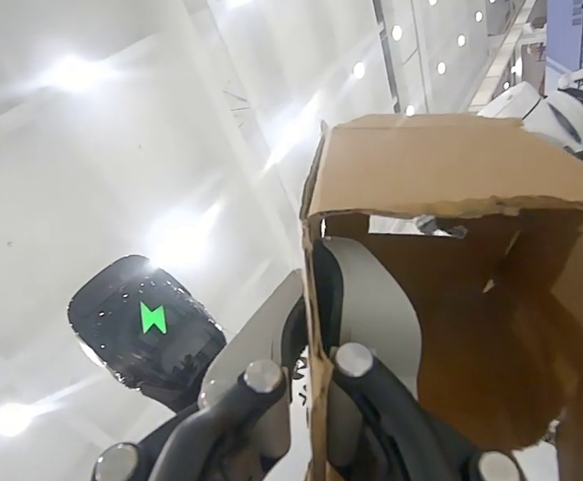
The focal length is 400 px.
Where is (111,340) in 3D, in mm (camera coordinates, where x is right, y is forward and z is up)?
(-237, 522, -134)

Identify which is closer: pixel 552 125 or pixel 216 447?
pixel 216 447

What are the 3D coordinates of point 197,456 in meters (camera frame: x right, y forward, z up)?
(-0.016, 0.067, -0.038)

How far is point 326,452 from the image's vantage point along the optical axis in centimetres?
8.7

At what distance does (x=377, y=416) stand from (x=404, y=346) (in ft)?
0.081

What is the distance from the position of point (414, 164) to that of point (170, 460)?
0.095 meters

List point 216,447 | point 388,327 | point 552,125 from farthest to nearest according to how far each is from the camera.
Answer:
point 552,125
point 388,327
point 216,447

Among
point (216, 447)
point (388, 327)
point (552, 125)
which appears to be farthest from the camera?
point (552, 125)

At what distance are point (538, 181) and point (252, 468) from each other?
0.098m

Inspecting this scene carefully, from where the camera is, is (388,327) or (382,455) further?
(388,327)

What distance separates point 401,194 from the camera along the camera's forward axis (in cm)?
9.9

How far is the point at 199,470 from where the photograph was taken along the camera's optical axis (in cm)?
6.5

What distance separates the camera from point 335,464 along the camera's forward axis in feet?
0.286

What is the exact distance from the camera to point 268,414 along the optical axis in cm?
7.9

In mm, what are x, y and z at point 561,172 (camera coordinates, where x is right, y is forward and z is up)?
(74, 107, 19)

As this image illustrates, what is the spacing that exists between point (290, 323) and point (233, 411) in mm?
31

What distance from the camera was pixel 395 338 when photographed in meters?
0.095

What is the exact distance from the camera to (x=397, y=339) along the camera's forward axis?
9.5 cm

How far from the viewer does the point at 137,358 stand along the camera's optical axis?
0.518 m

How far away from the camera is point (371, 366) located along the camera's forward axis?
8.2 centimetres
